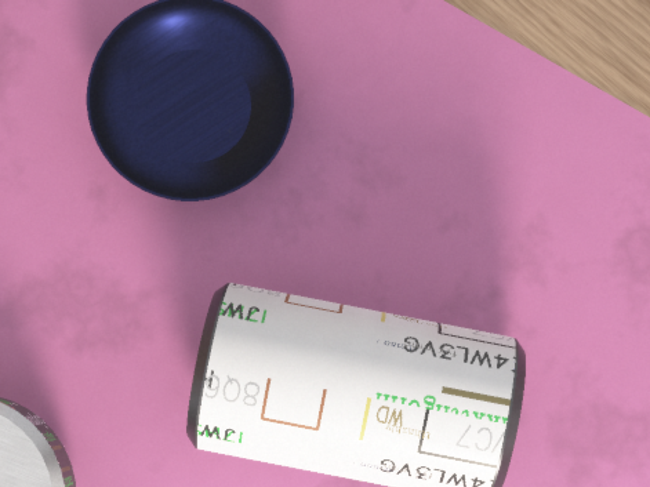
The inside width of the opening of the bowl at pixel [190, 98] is 8cm.
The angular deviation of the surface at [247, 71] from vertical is 62°.
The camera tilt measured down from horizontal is 84°.
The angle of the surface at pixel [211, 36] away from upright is 59°.
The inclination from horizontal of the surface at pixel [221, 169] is 32°.
